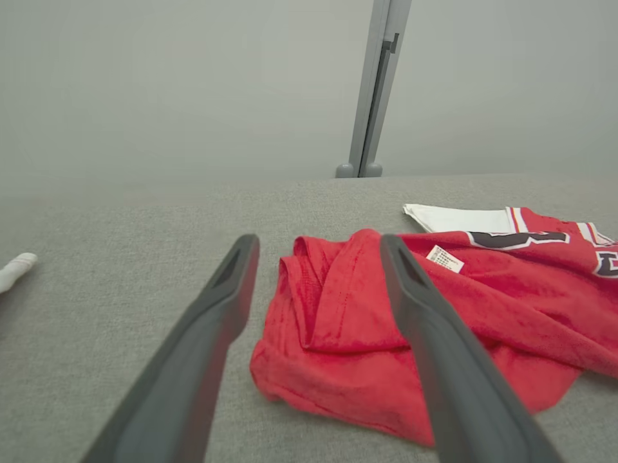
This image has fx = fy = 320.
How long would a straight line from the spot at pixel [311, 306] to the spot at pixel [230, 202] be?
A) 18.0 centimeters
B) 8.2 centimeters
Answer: A
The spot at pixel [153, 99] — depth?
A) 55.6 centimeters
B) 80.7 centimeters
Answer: A
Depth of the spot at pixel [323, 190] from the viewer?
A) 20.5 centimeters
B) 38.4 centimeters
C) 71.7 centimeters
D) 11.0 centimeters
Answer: B
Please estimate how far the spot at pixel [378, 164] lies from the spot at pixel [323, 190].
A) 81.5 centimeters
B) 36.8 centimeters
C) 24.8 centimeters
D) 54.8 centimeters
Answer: B
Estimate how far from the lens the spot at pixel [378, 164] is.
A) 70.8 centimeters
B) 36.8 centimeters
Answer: A
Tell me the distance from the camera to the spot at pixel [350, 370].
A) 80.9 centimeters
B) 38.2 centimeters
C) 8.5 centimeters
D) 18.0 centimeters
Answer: D
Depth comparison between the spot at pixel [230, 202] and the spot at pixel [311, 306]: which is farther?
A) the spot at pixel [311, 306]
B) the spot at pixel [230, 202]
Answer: B
